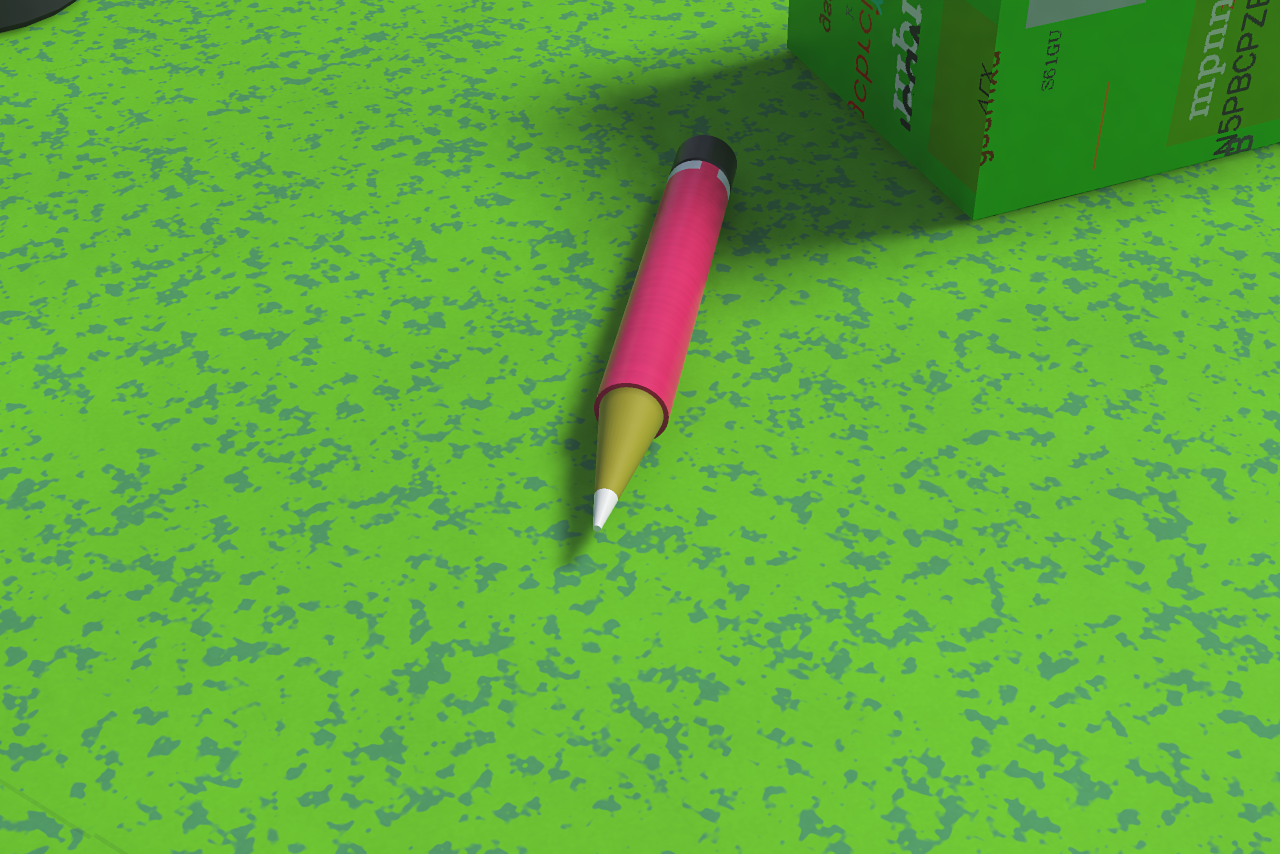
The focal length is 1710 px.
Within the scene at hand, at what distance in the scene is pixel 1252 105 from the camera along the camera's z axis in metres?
0.315

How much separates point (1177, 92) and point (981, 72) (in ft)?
0.137

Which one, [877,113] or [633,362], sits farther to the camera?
[877,113]

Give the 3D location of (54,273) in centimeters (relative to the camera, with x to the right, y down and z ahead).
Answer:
(-10.1, -2.7, 29.6)

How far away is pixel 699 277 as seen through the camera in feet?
0.911

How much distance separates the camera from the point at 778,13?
14.59 inches

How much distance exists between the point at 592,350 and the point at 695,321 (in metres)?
0.017

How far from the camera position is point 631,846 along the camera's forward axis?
201 mm

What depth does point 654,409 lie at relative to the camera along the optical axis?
0.824ft

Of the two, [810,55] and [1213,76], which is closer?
[1213,76]

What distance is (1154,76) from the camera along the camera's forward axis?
0.301 meters

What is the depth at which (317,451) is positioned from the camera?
258mm

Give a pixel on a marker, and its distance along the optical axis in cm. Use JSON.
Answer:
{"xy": [660, 316], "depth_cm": 26.4}

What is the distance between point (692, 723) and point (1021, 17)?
0.445 ft

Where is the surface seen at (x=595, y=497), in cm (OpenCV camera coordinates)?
(-0.6, 1.0, 23.9)

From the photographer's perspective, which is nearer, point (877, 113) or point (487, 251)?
point (487, 251)

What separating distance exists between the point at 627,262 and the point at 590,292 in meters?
0.011

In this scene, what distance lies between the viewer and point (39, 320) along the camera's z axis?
285 millimetres
